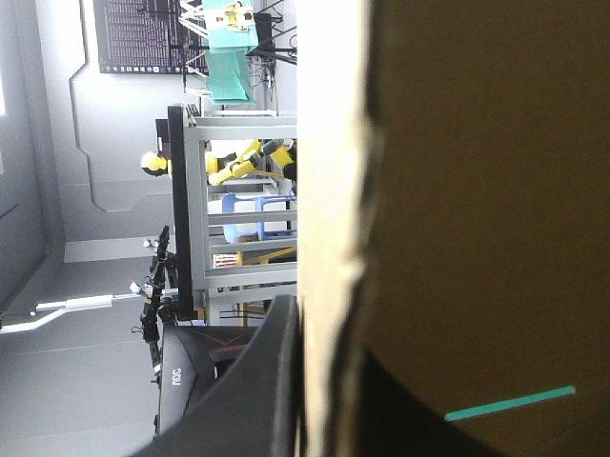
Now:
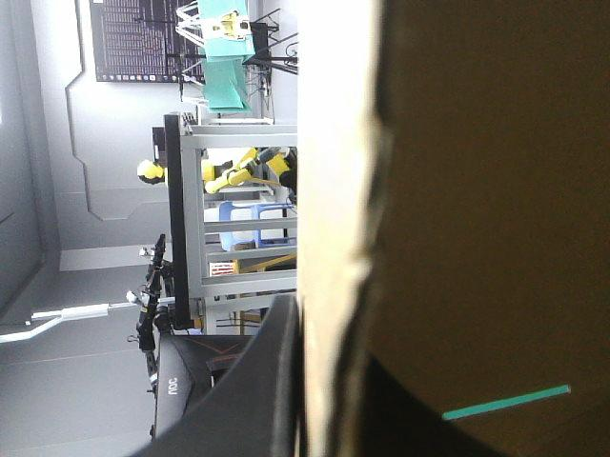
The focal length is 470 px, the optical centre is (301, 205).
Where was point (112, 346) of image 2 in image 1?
[117, 336]
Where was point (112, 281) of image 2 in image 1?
[117, 272]
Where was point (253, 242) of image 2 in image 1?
[256, 234]
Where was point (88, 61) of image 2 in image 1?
[91, 52]
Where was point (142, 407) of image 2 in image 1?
[146, 397]
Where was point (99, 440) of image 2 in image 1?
[104, 429]
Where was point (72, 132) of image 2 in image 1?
[76, 124]
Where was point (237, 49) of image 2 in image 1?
[241, 41]
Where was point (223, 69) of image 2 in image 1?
[226, 60]
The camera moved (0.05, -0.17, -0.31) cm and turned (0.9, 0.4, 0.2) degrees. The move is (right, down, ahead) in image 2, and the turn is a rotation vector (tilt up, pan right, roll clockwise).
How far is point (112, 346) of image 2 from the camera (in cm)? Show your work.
In image 1: (117, 336)
Lens distortion: small
Corrected for the turn = (117, 336) rotated by (-0.9, -0.4, -0.2) degrees = (113, 345)
Shift in x = 113 - 112 = 1 px, too small to triangulate
Depth by eye: about 331.3 cm
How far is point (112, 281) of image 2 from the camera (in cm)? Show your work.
In image 1: (117, 272)
Lens distortion: small
Corrected for the turn = (117, 272) rotated by (-0.9, -0.4, -0.2) degrees = (113, 280)
Shift in x = 113 - 112 = 1 px, too small to triangulate
Depth by eye: about 449.5 cm
